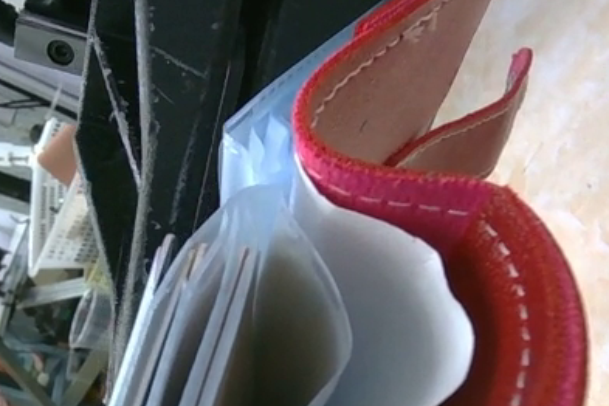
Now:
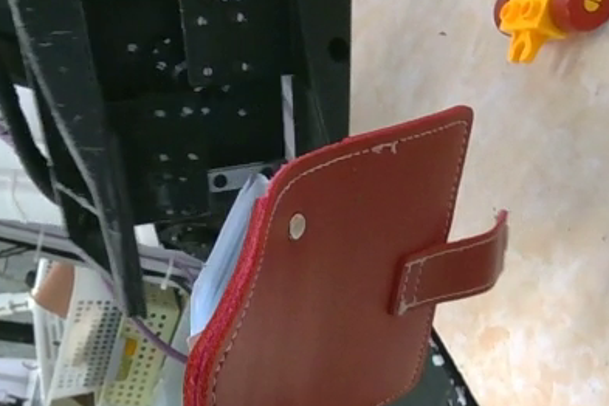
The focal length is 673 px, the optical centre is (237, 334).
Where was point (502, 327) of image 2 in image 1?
hidden
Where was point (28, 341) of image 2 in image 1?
[23, 198]
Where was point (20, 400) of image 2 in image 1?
[2, 252]
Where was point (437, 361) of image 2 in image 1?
hidden
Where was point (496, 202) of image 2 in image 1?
[593, 178]
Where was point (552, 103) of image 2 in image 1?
out of view
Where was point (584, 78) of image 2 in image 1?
out of view
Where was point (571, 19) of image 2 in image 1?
out of view
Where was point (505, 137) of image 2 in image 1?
out of view
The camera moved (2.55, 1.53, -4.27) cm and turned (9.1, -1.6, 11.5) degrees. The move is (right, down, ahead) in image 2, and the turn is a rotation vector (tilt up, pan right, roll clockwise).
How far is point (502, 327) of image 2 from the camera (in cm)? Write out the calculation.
Match in image 1: hidden, so can't triangulate
Depth by eye ≈ 35.5 cm
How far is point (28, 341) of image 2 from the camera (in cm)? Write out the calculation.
Match in image 1: (23, 198)
Lens distortion: small
With the camera's turn undone = (23, 198) rotated by (-9.1, 1.6, -11.5) degrees = (35, 349)
Disparity in y = 349 − 341 = 8 px, too small to triangulate
Depth by eye ≈ 146.8 cm
